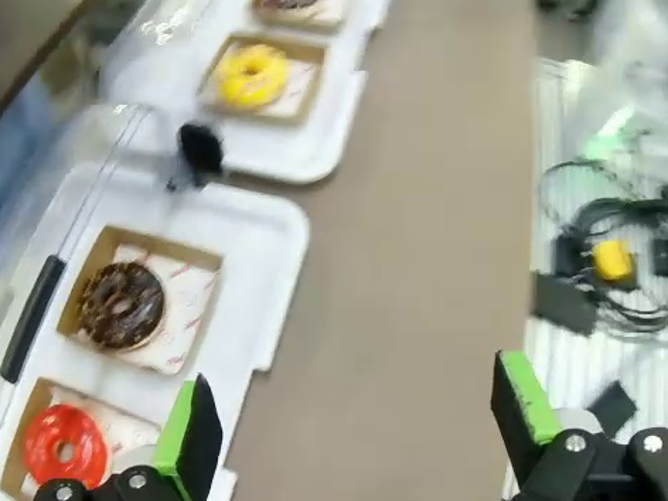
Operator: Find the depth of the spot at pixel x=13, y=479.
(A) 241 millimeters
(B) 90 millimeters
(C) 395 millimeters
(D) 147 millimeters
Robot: (C)
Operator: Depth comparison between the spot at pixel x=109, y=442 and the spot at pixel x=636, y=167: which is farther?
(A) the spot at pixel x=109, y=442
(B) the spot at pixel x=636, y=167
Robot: (B)
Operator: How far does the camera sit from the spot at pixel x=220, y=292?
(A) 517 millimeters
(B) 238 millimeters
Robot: (A)
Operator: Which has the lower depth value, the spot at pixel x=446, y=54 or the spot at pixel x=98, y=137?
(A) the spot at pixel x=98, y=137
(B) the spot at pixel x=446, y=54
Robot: (A)
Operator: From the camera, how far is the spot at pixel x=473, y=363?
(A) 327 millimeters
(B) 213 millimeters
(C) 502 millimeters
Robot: (C)
